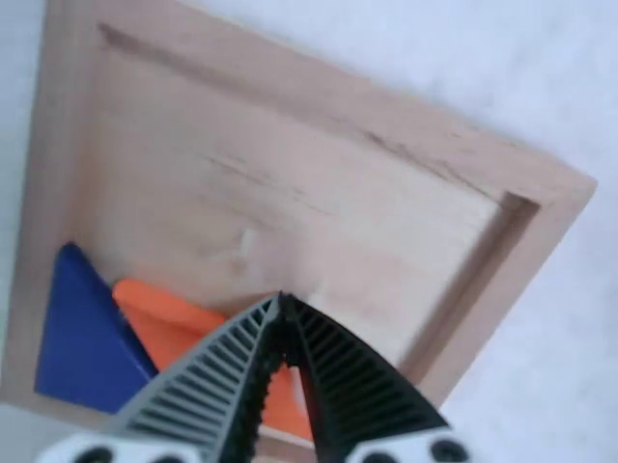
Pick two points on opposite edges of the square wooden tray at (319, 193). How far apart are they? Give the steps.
Physical size: about 13.2 cm
Edge pixels: (25, 192), (550, 251)
Apparent size = sqrt((550 - 25)^2 + (251 - 192)^2) = 528 px
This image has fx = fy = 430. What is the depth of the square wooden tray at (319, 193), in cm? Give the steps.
Distance from the camera = focal length * physical size / apparent size = 430 * 13.2 / 528 = 10.8 cm
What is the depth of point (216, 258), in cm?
11.4
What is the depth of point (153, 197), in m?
0.107
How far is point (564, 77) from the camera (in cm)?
9.5
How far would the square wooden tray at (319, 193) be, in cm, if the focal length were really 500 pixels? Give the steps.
Distance from the camera = focal length * physical size / apparent size = 500 * 13.2 / 528 = 12.5 cm
